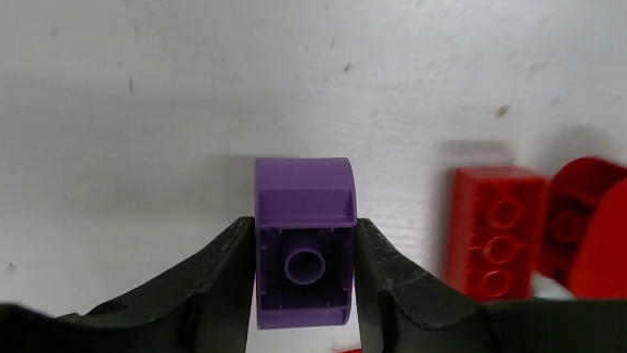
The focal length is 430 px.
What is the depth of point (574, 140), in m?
0.191
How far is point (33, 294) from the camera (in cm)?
18.4
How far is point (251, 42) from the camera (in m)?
0.165
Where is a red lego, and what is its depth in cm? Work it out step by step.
Location: (498, 212)
Endpoints: (452, 229), (540, 238)
Size in pixels = sqrt((540 - 452)^2 + (238 - 229)^2) = 88 px
True size ≈ 3.6 cm
Distance = focal length * true size / size in pixels = 430 * 3.6 / 88 = 17.6 cm
